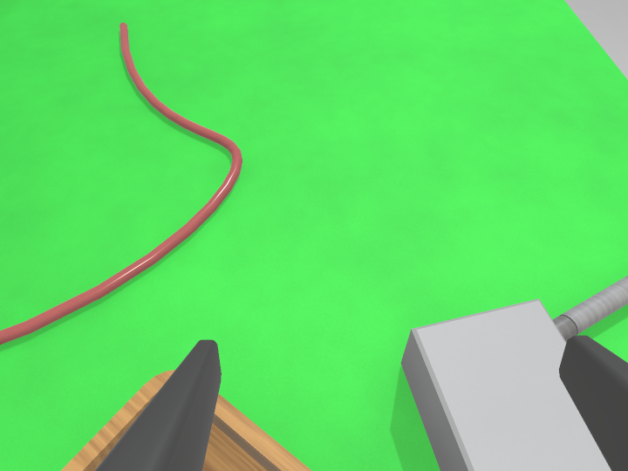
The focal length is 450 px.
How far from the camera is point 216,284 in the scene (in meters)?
0.206

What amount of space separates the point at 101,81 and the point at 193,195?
0.445 ft

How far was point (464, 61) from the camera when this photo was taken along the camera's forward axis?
1.018 ft

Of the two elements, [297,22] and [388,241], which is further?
[297,22]

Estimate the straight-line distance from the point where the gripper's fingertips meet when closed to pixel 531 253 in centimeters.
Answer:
14.0

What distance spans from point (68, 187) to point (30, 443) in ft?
0.442

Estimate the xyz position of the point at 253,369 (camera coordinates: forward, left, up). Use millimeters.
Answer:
(181, 24, -54)

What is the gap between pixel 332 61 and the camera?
0.316 metres

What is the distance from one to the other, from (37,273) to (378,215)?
166 mm

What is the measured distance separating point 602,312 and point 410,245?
0.270 feet

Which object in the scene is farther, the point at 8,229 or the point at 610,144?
the point at 610,144

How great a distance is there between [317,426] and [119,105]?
0.236 meters

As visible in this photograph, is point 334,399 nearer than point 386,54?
Yes

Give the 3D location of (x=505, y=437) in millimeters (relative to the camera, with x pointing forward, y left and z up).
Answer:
(132, -56, -59)

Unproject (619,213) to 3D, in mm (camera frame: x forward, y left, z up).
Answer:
(224, -151, 11)

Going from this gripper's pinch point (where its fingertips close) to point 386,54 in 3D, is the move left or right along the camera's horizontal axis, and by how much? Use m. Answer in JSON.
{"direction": "right", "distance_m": 0.034}

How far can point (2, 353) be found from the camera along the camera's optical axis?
189 mm

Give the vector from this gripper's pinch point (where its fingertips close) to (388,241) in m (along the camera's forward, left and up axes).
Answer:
(0.117, -0.019, 0.024)

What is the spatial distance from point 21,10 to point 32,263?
0.916 ft

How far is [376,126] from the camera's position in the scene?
0.271 meters

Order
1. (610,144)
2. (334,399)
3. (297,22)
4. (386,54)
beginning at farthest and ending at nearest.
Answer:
(297,22), (386,54), (610,144), (334,399)

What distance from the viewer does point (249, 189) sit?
24.3cm

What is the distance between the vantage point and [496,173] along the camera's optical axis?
244 mm

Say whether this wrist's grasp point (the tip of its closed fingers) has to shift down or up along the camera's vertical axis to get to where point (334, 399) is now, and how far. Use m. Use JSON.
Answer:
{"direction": "down", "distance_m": 0.036}

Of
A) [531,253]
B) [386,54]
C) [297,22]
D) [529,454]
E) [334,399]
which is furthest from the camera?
[297,22]

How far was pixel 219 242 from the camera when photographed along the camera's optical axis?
22.1 cm

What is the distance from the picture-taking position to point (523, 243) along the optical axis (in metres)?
0.215
